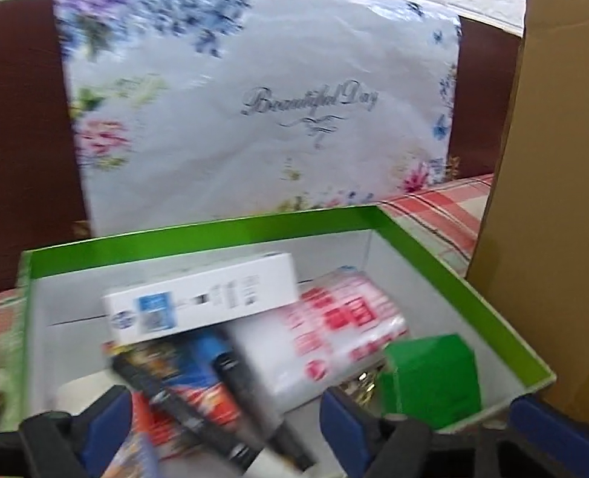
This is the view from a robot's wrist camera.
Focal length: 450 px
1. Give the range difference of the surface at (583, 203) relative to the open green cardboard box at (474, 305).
I'd say -1.8 in.
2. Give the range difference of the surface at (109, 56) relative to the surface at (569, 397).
I'd say 2.7 in.
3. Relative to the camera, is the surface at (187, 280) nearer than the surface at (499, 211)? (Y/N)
Y
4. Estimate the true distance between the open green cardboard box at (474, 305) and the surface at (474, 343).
It's about 1.0 in.
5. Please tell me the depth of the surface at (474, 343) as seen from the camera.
Estimated at 10.7 in.
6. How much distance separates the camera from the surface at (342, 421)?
The depth is 4.5 in.
